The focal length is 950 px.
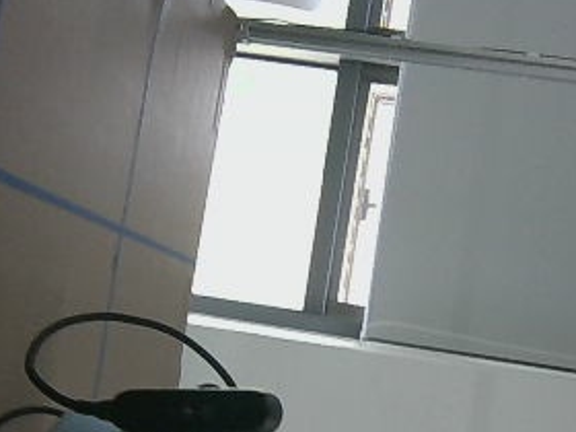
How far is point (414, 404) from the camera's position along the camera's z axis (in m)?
2.029

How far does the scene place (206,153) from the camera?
1.422 meters

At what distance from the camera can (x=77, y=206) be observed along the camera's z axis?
3.186 ft

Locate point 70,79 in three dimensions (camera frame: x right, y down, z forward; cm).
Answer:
(-20.6, -12.9, 92.9)

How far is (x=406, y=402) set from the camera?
2.032m

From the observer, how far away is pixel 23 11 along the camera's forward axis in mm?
824

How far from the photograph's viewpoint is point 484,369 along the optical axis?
2006 millimetres

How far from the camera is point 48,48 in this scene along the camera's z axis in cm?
87.8

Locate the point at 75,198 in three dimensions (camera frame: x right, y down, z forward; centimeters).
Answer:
(-21.2, -1.7, 96.4)

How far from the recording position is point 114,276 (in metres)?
1.094

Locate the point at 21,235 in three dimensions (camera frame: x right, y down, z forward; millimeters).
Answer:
(-236, 18, 859)

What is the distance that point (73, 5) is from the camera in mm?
919
